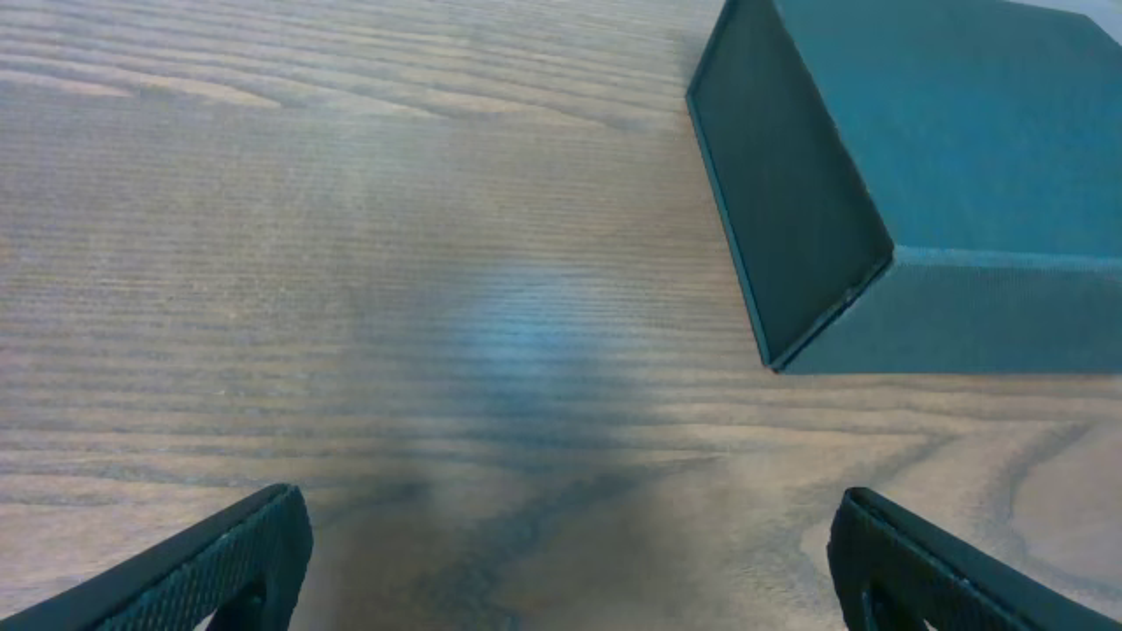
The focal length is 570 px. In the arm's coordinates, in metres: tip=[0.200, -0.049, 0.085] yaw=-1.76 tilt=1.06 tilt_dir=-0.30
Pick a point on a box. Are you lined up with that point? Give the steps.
Box: at (908, 120)
Spot straight below the gripper: (495, 596)
Error right in the image ~ 0.133 m
Error up in the image ~ 0.155 m
Image right, in the arm's axes = (cos(yaw), sin(yaw)) = (cos(-1.76), sin(-1.76)) = (-0.188, -0.982)
Image up, in the arm's axes = (-sin(yaw), cos(yaw)) = (0.982, -0.188)
Move = error right * image right + error up * image up = 0.133 * (-0.188, -0.982) + 0.155 * (0.982, -0.188) = (0.127, -0.160) m
New position = tip + move = (0.200, -0.049) + (0.127, -0.160) = (0.327, -0.209) m
Distance to move = sqrt(0.127**2 + (-0.160)**2) = 0.204 m
Lined up (within 0.02 m)? 0.204 >= 0.02, so no
